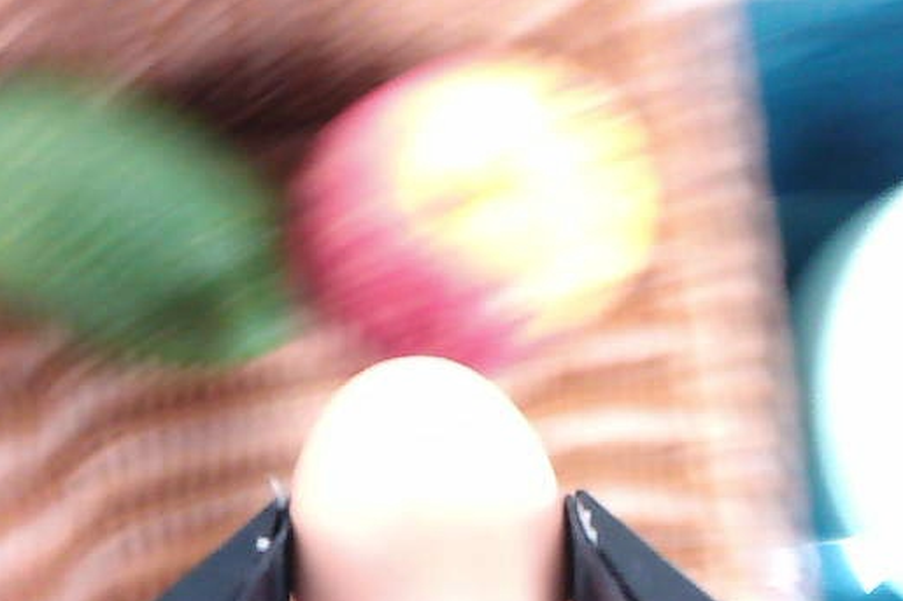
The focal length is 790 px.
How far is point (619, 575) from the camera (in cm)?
9.8
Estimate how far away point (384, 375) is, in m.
0.121
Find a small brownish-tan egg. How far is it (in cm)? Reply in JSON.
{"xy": [428, 514], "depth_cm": 10.9}
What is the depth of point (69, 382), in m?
0.203
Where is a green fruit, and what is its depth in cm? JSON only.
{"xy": [86, 205], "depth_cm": 15.5}
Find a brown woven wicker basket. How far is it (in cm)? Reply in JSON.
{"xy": [42, 482], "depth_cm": 19.3}
